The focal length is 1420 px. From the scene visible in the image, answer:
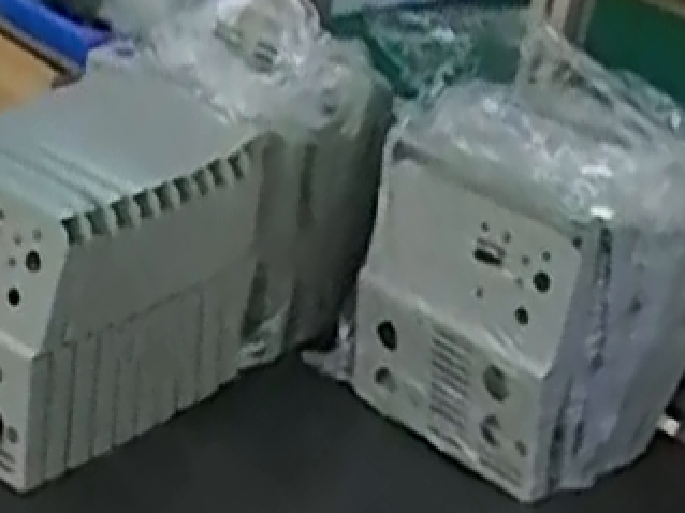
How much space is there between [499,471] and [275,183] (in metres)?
0.228

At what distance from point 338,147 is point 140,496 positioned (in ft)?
0.865

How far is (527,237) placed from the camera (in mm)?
823

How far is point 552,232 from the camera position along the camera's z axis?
81.1 centimetres

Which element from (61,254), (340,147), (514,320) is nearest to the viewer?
(61,254)

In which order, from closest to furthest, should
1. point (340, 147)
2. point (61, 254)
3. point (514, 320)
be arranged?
point (61, 254) → point (514, 320) → point (340, 147)

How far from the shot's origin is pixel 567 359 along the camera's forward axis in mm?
834

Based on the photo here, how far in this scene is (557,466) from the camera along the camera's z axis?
87.0cm

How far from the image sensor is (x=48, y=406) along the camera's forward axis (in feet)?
2.617

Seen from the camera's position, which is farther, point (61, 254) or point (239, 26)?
point (239, 26)

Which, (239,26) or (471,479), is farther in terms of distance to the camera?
(239,26)

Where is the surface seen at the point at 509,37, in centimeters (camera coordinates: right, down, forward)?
(10.8, -14.3, 94.5)

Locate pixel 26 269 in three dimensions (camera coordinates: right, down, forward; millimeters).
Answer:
(-174, 7, 768)

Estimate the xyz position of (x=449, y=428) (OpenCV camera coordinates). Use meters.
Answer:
(0.067, 0.108, 0.892)

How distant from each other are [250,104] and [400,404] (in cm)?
22.1

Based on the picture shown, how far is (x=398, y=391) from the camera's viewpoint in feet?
3.063

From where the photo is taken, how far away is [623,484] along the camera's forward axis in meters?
0.904

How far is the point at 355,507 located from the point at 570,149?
0.243 metres

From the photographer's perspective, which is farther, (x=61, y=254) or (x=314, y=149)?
(x=314, y=149)

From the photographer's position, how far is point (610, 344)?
0.846 metres

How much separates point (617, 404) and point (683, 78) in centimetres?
88.9

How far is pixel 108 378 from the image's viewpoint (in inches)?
32.50

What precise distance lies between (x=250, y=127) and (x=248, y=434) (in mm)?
198
